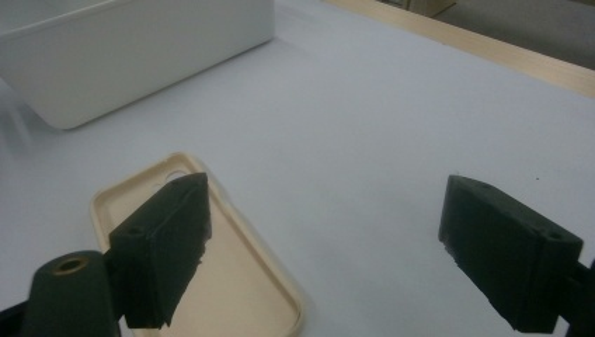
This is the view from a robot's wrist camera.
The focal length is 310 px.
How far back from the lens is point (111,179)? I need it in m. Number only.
0.247
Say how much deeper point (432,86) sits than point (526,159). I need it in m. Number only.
0.068
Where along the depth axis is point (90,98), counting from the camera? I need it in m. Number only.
0.277
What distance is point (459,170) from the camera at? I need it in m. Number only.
0.236
